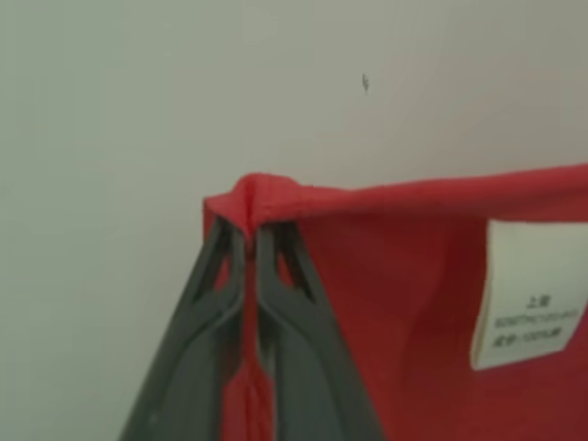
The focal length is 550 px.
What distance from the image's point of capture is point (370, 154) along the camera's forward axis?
299 millimetres

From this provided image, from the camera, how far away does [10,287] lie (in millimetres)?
254

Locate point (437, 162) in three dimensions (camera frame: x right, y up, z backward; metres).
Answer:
(0.081, 0.034, -0.317)

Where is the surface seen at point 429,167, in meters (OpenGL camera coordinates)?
(0.076, 0.031, -0.316)

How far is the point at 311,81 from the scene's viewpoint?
0.27 m

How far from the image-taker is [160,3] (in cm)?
23.4

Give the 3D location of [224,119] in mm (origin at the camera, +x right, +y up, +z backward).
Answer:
(-35, 50, -263)

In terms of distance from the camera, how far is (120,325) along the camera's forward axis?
28.2 centimetres

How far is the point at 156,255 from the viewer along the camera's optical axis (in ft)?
0.90

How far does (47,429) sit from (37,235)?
113 mm

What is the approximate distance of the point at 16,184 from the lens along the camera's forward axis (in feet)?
0.78

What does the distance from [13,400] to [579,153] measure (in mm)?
361

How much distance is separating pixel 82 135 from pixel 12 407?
0.15m

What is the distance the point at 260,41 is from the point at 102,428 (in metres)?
0.23

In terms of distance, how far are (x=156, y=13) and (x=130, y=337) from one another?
16.7 cm

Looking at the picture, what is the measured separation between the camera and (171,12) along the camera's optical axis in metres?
0.24

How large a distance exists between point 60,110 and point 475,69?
0.726ft

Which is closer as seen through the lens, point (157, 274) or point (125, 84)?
point (125, 84)

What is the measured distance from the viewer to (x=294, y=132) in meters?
0.28
